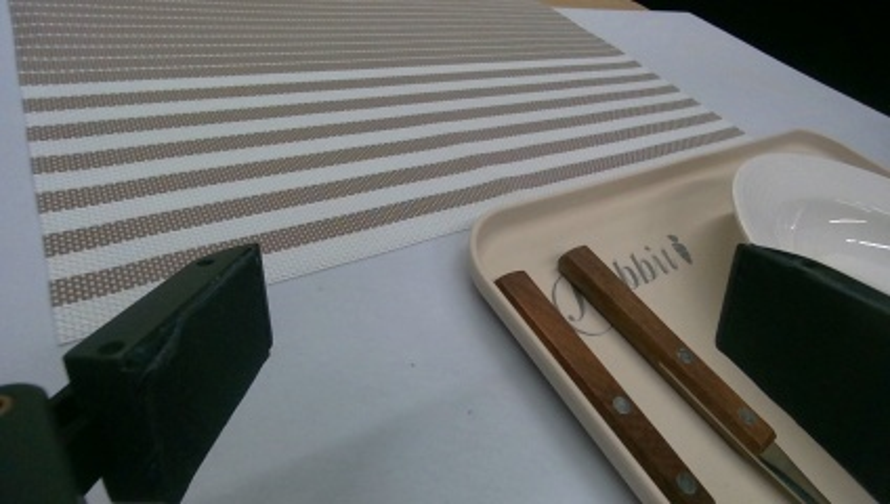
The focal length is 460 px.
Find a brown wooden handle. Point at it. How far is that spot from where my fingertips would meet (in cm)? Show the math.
Where the fingertips would meet: at (485, 260), depth ≈ 11.2 cm
Brown wooden handle: at (662, 349), depth ≈ 17.2 cm
Ahead = object depth - fingertip depth = 17.2 - 11.2 = 6.0 cm
Right of the fingertips ≈ 7.3 cm
Down from the fingertips ≈ 3.5 cm
Total distance = √(ahead² + right² + down²) = √(6.0² + 7.3² + 3.5²) = 10.1 cm
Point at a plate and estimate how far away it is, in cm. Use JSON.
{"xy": [811, 202], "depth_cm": 26.0}
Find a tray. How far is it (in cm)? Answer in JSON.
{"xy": [653, 217], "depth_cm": 25.1}
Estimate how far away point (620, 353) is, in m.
0.180
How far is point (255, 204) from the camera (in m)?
0.192
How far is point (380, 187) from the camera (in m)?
0.219
